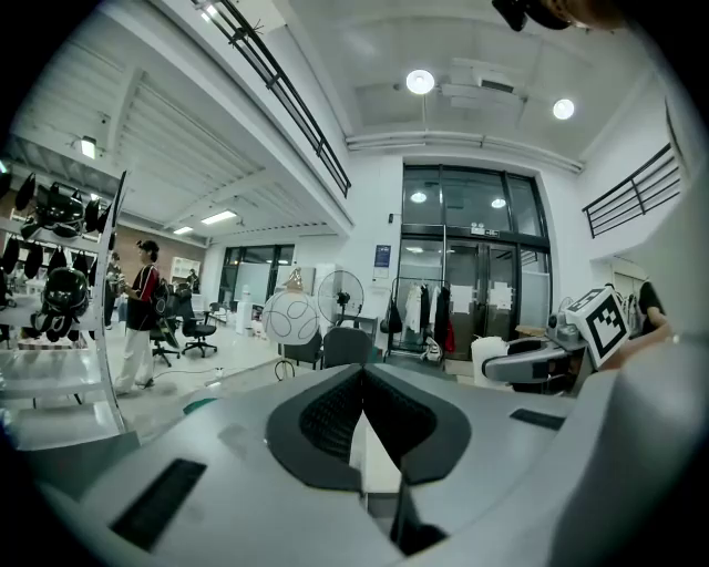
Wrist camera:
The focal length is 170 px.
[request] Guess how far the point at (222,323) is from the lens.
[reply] 4.025 meters
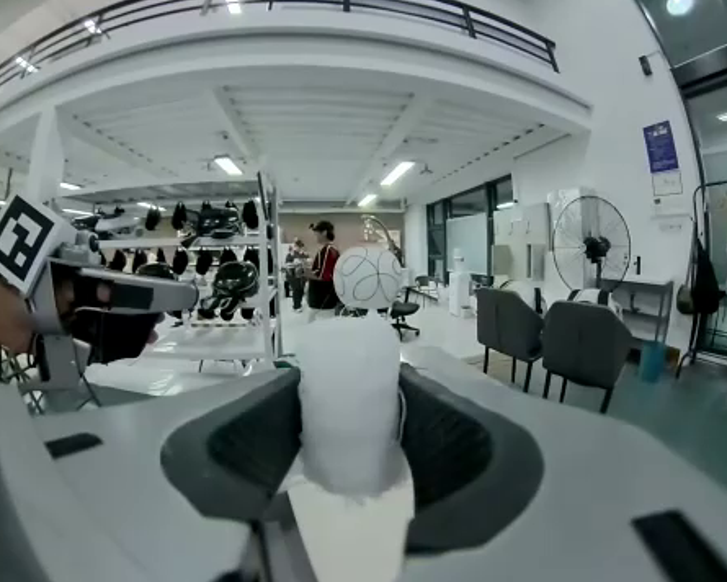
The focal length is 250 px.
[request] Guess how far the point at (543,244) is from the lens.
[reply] 2.425 meters
